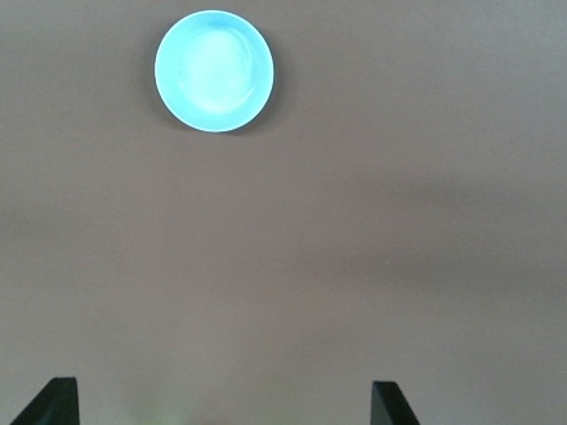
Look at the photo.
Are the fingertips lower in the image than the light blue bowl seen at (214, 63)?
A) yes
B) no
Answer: A) yes
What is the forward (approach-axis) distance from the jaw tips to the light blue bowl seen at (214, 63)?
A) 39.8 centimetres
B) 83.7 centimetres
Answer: A) 39.8 centimetres
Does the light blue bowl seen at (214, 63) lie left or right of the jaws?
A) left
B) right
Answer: A) left
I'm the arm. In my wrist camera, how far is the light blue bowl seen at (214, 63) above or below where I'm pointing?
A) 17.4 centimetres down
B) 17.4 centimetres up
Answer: B) 17.4 centimetres up
